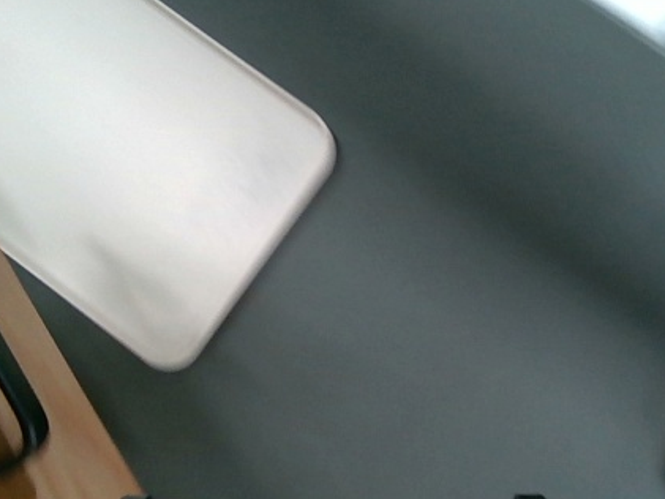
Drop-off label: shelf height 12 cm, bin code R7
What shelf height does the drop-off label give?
The label gives a shelf height of 12 cm.

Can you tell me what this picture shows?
It is a slightly blurry view from above of a pale, round-cornered tray-like object on a dark grey surface, with part of a wooden item and something black at the lower left.

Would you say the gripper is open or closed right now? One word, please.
Open

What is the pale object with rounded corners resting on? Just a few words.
A dark grey surface

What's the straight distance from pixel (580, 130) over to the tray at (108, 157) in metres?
0.427

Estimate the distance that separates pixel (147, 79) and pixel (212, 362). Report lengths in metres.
0.267

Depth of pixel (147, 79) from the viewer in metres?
0.579

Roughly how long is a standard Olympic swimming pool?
A standard Olympic swimming pool is 50 metres long.

